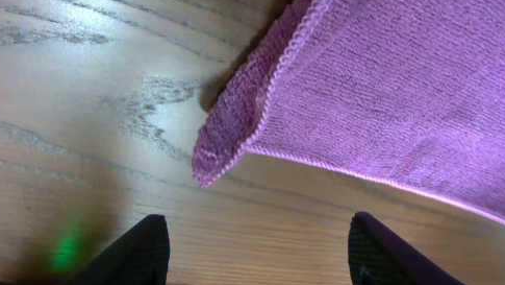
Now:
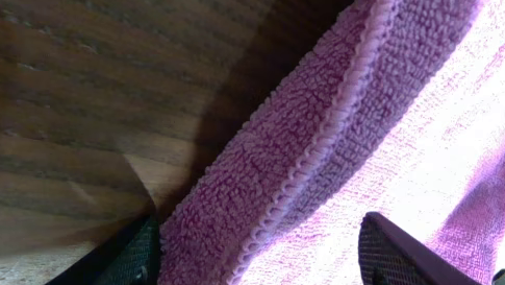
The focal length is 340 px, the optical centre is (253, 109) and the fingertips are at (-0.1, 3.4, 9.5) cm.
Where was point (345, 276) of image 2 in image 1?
[425, 175]
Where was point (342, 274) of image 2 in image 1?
[421, 170]
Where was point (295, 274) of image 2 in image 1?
[361, 143]
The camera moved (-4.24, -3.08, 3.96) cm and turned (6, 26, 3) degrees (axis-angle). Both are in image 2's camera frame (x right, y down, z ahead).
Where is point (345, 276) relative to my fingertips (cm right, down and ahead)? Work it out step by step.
Same point in image 1: (425, 175)
Lens distortion: small
Without the rotation = (425, 175) rotated by (-6, -26, -3) degrees = (263, 199)
Parallax in x = 263 - 345 = -82 px
Pixels from centre = 263 - 253 = 10 px
Depth = (focal length * move right - pixels from centre * move ahead) / parallax = (340 * (-4.24) - 10 * 3.96) / (-82) = (-1441.6 - 39.6) / (-82) = -1481.2 / (-82) = 18.1 cm
Right of the camera = (x - centre x) * depth / focal length = (345 - 253) * 18.1 / 340 = 4.9 cm
Down from the camera = (y - centre y) * depth / focal length = (276 - 109) * 18.1 / 340 = 8.9 cm
From the fingertips = (right, down, depth) - fingertips = (4.9, 8.9, 18.1) - (-0.1, 3.4, 9.5) = (5.0, 5.5, 8.6) cm
Between the fingers? no
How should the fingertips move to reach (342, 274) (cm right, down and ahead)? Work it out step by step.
Same point in image 1: (421, 170)
Lens distortion: small
Without the rotation = (421, 170) rotated by (-6, -26, -3) degrees = (260, 195)
Parallax in x = 260 - 342 = -82 px
Pixels from centre = 260 - 253 = 7 px
Depth = (focal length * move right - pixels from centre * move ahead) / parallax = (340 * (-4.24) - 7 * 3.96) / (-82) = (-1441.6 - 27.72) / (-82) = -1469.32 / (-82) = 17.9 cm
Right of the camera = (x - centre x) * depth / focal length = (342 - 253) * 17.9 / 340 = 4.7 cm
Down from the camera = (y - centre y) * depth / focal length = (274 - 109) * 17.9 / 340 = 8.7 cm
From the fingertips = (right, down, depth) - fingertips = (4.7, 8.7, 17.9) - (-0.1, 3.4, 9.5) = (4.8, 5.3, 8.4) cm
Between the fingers? no
